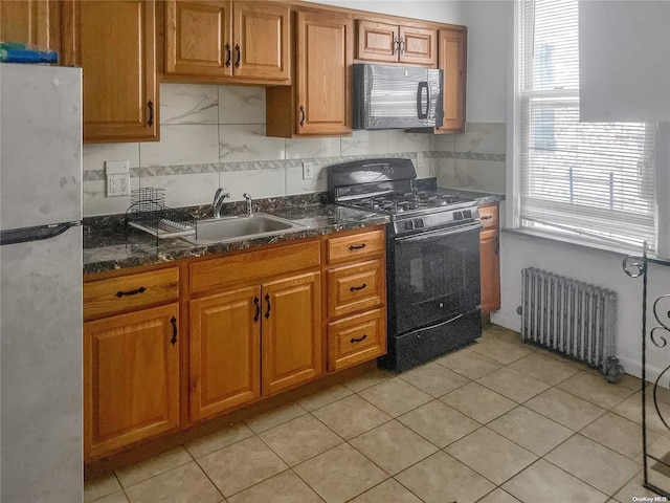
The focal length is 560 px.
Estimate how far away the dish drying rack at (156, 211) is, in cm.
289.8
